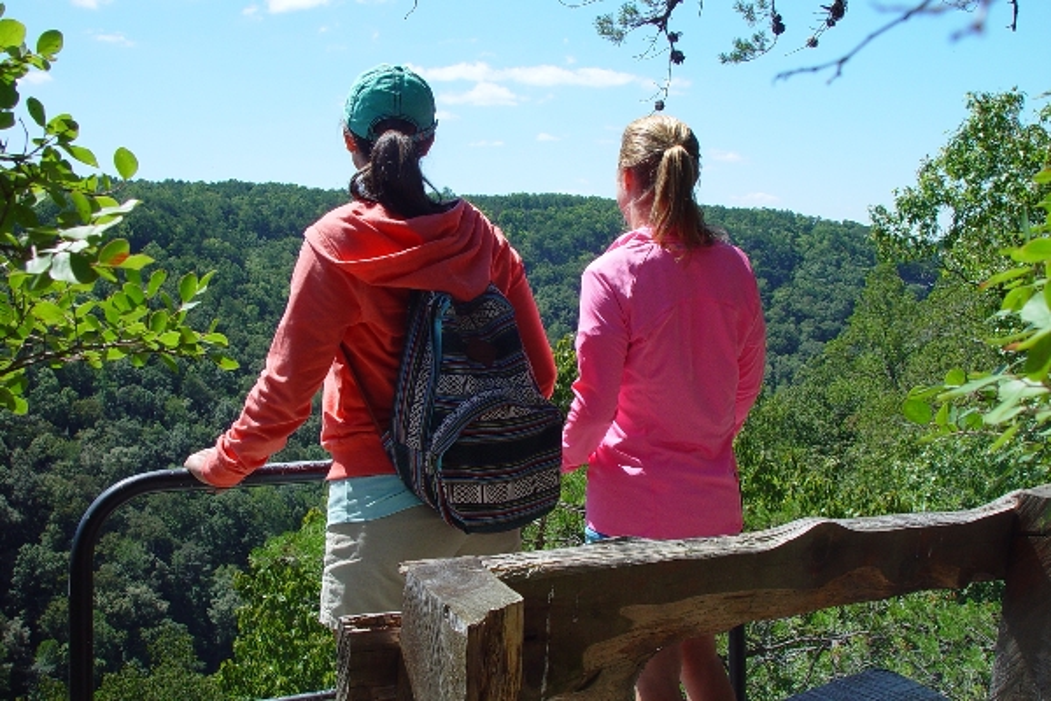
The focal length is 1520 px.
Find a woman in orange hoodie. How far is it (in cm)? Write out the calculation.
Pixel: (370, 339)
Edges: (333, 628), (412, 76)
Span in the image = sqrt((412 - 333)^2 + (628 - 76)^2) = 558 px
Real span: about 100.3 cm
Distance from the camera = focal length * real span / span in the image = 1520 * 100.3 / 558 = 273.2 cm
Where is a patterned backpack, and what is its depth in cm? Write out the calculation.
Pixel: (473, 416)
Edges: (442, 293), (501, 530)
Span in the image = sqrt((501 - 442)^2 + (530 - 293)^2) = 244 px
Real span: about 43.1 cm
Distance from the camera = focal length * real span / span in the image = 1520 * 43.1 / 244 = 268.5 cm
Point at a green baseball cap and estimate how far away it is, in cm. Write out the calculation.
Pixel: (389, 102)
Edges: (347, 102), (433, 100)
Span in the image = sqrt((433 - 347)^2 + (102 - 100)^2) = 86 px
Real span: about 16.0 cm
Distance from the camera = focal length * real span / span in the image = 1520 * 16.0 / 86 = 282.8 cm
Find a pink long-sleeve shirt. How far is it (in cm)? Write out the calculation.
Pixel: (664, 386)
Edges: (650, 537), (675, 253)
Span in the image = sqrt((675 - 650)^2 + (537 - 253)^2) = 285 px
Real span: about 56.0 cm
Distance from the camera = focal length * real span / span in the image = 1520 * 56.0 / 285 = 298.7 cm
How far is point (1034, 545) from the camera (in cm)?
239.2
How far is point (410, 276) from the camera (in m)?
2.71
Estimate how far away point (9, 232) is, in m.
2.25
